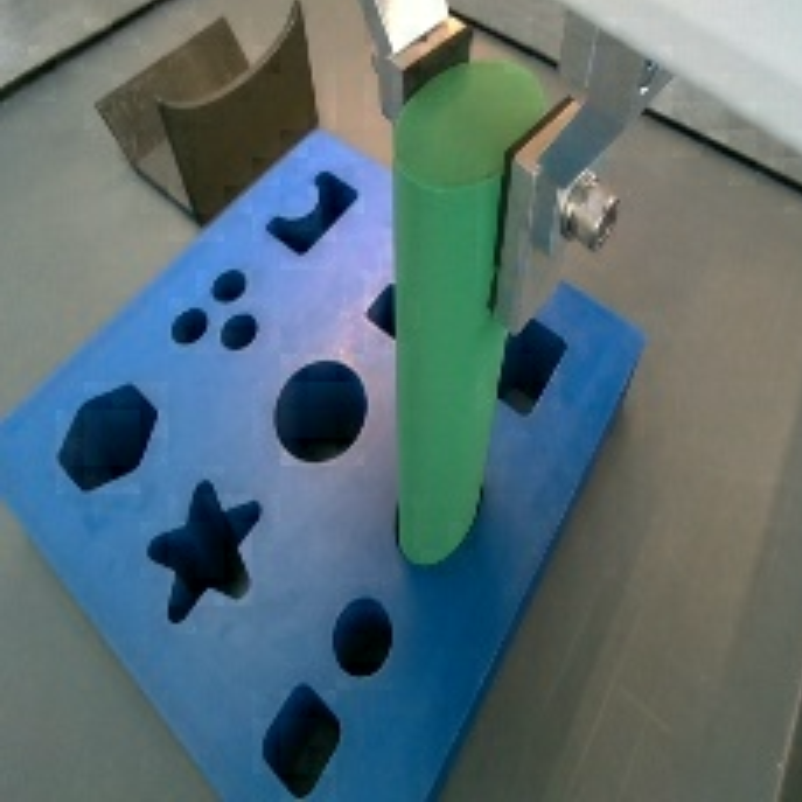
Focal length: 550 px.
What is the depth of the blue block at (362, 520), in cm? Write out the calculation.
Real span ≈ 23.1 cm
Endpoints: (88, 347), (517, 618)
Span in the image = √((517 - 88)² + (618 - 347)²) = 507 px
Distance from the camera = focal length × real span / span in the image = 550 × 23.1 / 507 = 25.1 cm
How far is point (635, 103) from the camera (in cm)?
9.8
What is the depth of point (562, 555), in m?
0.276
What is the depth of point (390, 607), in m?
0.215
